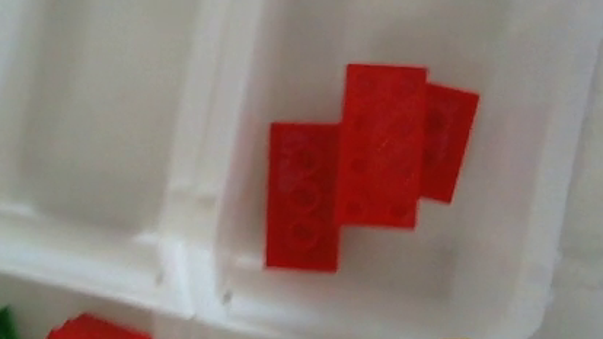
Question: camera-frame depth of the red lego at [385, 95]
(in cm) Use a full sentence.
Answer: The z-distance from the camera to the red lego at [385, 95] is 22.6 cm.

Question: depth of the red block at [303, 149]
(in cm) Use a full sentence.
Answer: The z-distance from the camera to the red block at [303, 149] is 24.7 cm.

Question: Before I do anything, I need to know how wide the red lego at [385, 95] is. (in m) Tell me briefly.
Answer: The red lego at [385, 95] is roughly 0.033 m across.

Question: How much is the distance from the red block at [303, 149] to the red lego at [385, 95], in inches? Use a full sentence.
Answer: The 3D distance between the red block at [303, 149] and the red lego at [385, 95] comes to 1.7 in.

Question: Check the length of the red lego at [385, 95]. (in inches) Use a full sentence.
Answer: The longest visible dimension of the red lego at [385, 95] is 2.5 in.

